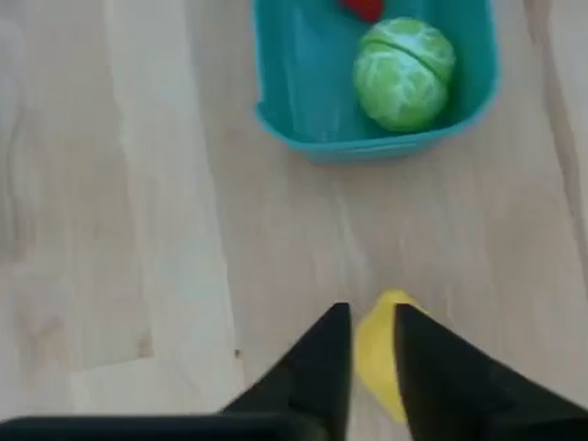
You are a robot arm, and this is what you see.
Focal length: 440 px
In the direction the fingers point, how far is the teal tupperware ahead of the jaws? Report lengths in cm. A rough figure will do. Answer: 17
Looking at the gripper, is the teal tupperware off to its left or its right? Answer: left
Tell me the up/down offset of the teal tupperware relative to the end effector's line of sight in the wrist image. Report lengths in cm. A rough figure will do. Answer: 9 up
